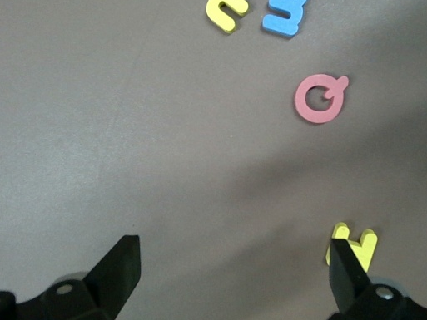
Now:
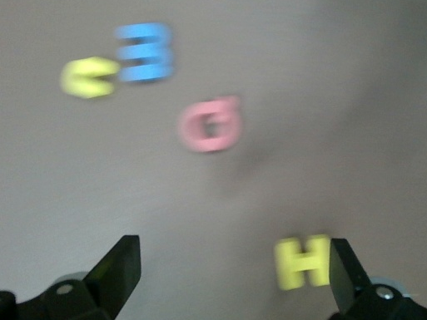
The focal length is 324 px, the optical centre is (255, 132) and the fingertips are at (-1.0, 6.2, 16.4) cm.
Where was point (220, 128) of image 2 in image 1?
[324, 102]
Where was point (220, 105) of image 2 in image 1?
[330, 81]
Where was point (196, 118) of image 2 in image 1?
[308, 87]
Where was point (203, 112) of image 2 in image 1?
[315, 83]
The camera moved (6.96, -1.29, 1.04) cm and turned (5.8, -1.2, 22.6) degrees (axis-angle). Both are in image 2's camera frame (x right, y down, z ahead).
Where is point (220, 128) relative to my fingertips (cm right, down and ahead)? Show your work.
Same point in image 1: (324, 102)
Lens distortion: small
Without the rotation = (324, 102) rotated by (-5.8, 1.2, -22.6) degrees = (320, 109)
Shift in x = 320 - 220 = 100 px
Pixels from centre = 320 - 255 = 65 px
Depth = (focal length * move right - pixels from centre * move ahead) / shift = (324 * 6.96 - 65 * 1.04) / 100 = (2255.04 - 67.6) / 100 = 2187.44 / 100 = 21.9 cm
Right of the camera = (x - centre x) * depth / focal length = (220 - 255) * 21.9 / 324 = -2.4 cm
Down from the camera = (y - centre y) * depth / focal length = (128 - 132) * 21.9 / 324 = -0.3 cm
Offset = (right, down, depth) - fingertips = (-2.4, -0.3, 21.9) - (-1.0, 6.2, 16.4) = (-1.4, -6.5, 5.5) cm
Would closing now pinch that exact spot? no
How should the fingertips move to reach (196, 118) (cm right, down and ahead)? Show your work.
Same point in image 1: (308, 87)
Lens distortion: small
Without the rotation = (308, 87) rotated by (-5.8, 1.2, -22.6) degrees = (299, 101)
Shift in x = 299 - 196 = 103 px
Pixels from centre = 299 - 255 = 44 px
Depth = (focal length * move right - pixels from centre * move ahead) / shift = (324 * 6.96 - 44 * 1.04) / 103 = (2255.04 - 45.76) / 103 = 2209.28 / 103 = 21.4 cm
Right of the camera = (x - centre x) * depth / focal length = (196 - 255) * 21.4 / 324 = -3.9 cm
Down from the camera = (y - centre y) * depth / focal length = (118 - 132) * 21.4 / 324 = -0.9 cm
Offset = (right, down, depth) - fingertips = (-3.9, -0.9, 21.4) - (-1.0, 6.2, 16.4) = (-2.9, -7.1, 5.0) cm
Would closing now pinch that exact spot? no
